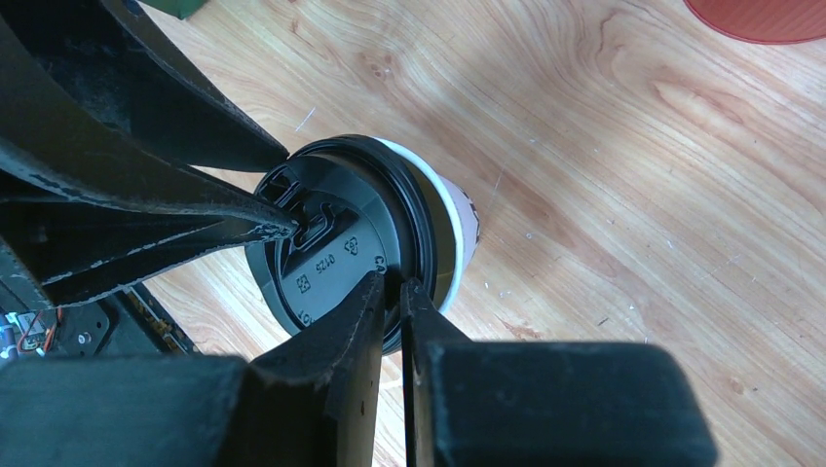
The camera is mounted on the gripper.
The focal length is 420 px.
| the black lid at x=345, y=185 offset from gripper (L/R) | 17 millimeters left |
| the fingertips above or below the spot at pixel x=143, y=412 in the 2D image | above |
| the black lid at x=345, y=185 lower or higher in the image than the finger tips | higher |
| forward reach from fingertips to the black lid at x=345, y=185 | 28 millimeters |
